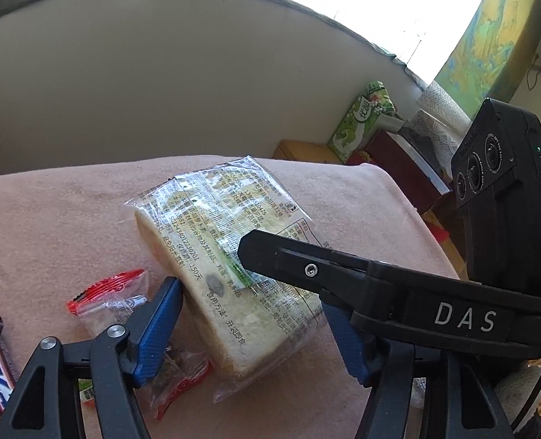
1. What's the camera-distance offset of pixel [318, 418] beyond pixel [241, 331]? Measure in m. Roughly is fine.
By about 0.02 metres.
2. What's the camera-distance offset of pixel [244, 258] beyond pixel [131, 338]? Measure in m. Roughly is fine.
By about 0.05 metres.
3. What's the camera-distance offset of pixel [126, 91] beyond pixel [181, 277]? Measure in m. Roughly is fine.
By about 0.33 metres.
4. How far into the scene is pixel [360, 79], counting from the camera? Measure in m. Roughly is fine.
Maybe 0.72 metres.
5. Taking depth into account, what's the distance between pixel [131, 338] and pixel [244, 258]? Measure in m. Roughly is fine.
Roughly 0.06 metres.
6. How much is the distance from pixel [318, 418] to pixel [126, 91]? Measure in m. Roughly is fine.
Roughly 0.63 metres in a straight line.
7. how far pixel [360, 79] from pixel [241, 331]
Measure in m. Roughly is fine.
0.87 metres or so.
